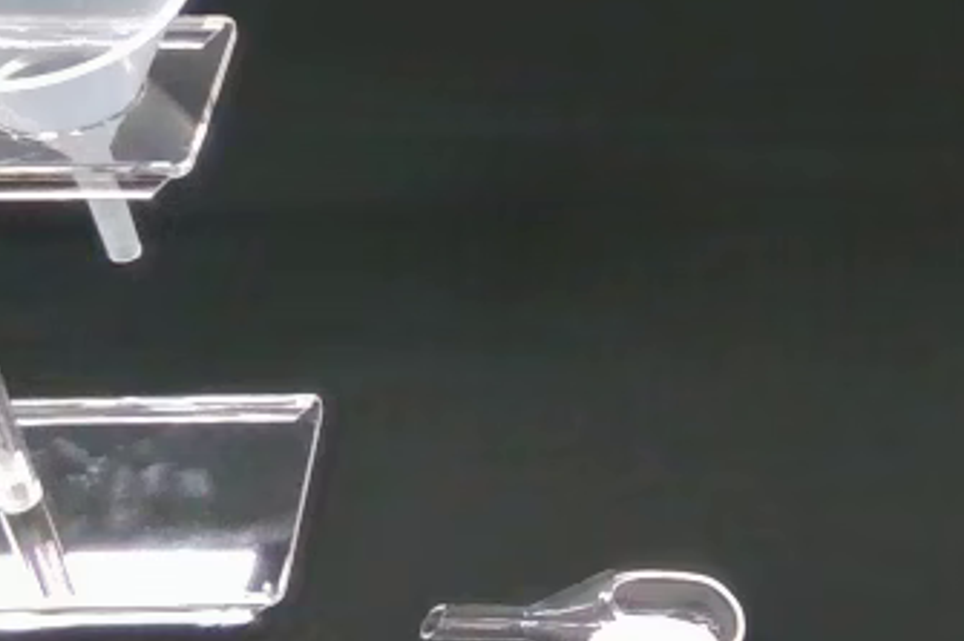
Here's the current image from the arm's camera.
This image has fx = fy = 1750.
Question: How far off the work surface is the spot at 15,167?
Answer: It's 18.0cm up.

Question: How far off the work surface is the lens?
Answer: It's 49.4cm up.

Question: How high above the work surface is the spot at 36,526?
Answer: It's 0.0cm up.

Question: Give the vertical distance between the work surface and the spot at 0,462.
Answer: Its height is 3.0cm.

